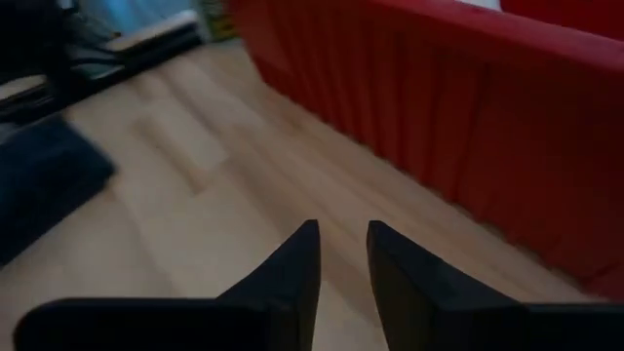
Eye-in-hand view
Pixel (381, 275) or pixel (278, 104): which one is nearer the camera?
a: pixel (381, 275)
b: pixel (278, 104)
Answer: a
the camera and pixel (453, 156) more than 21 centimetres apart?
a: No
b: Yes
Answer: b
How much distance separates the camera from pixel (606, 256)?
a: 45.8 centimetres
b: 21.1 centimetres
Answer: b
How far apart are pixel (170, 100) and pixel (606, 256) in real space, point to point?
a: 55.1 centimetres
b: 17.1 centimetres
c: 30.7 centimetres
d: 9.6 centimetres
Answer: a
Quick one: pixel (233, 138) nearer the lens than pixel (170, 100)?
a: Yes
b: No
Answer: a
For this image, determine the depth of pixel (145, 207).
a: 80.1 centimetres
b: 36.8 centimetres
c: 174.4 centimetres
Answer: b
